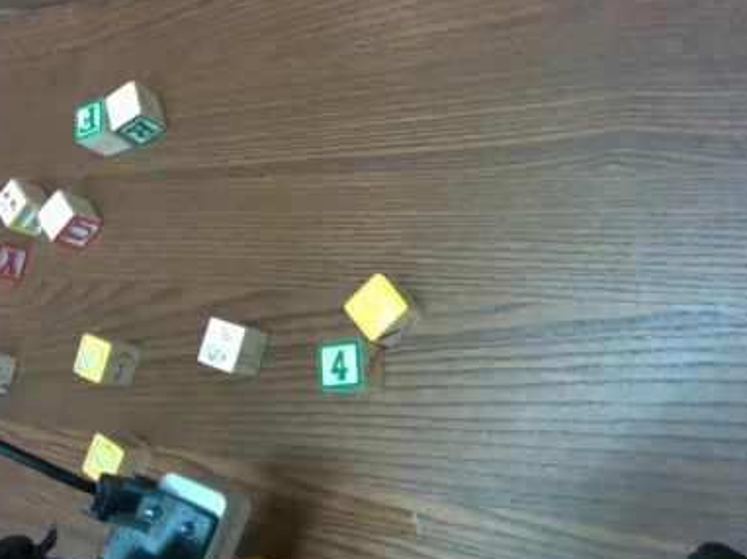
To reach the green-numbered cube near [349, 356], the white turtle-pictured cube near [235, 343] would have to move horizontally in the image, toward the right.
In the photo, the yellow cube near [382, 311] appears, relative to the white turtle-pictured cube near [235, 343], more to the right.
